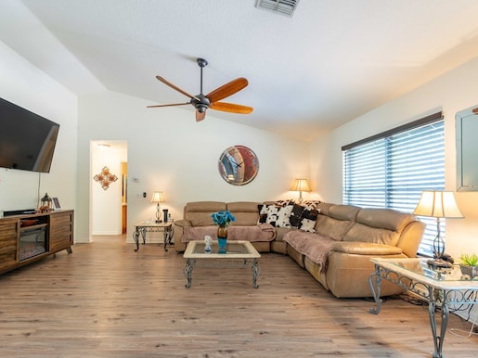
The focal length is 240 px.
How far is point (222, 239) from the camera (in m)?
3.14
